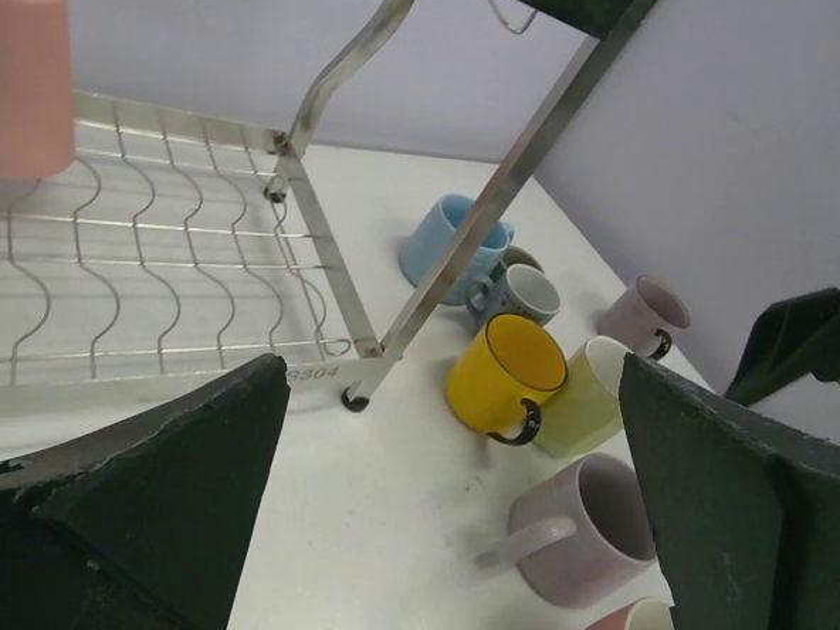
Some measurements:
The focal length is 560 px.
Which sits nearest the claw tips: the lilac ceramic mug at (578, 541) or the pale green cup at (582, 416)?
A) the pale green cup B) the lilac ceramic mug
B
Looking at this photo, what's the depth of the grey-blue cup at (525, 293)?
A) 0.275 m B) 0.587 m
B
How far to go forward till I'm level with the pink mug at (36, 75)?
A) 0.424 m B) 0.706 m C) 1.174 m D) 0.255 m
D
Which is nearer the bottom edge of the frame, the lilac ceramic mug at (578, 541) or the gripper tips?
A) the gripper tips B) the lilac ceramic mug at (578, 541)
B
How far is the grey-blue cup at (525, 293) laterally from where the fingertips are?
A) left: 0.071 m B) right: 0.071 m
B
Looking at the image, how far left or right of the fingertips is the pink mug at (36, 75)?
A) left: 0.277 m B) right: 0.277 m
A
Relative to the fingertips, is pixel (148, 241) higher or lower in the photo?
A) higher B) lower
A
